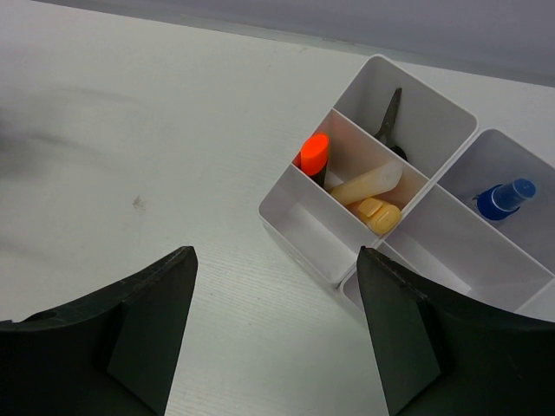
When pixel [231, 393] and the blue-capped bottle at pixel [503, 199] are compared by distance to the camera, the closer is the blue-capped bottle at pixel [503, 199].
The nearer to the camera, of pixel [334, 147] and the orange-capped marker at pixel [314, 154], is the orange-capped marker at pixel [314, 154].
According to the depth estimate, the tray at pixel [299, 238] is 35 cm from the camera.
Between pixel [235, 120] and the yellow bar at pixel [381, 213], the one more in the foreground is the yellow bar at pixel [381, 213].
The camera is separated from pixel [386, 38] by 43 cm.
